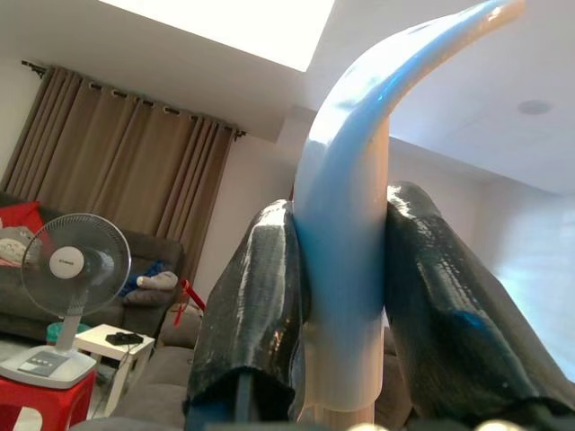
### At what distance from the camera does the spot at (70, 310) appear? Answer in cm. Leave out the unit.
111

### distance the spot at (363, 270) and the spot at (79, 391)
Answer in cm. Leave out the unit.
140

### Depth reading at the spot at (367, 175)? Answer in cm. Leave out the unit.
7

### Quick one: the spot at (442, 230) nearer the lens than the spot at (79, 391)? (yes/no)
Yes.

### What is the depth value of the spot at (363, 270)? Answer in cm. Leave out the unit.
8

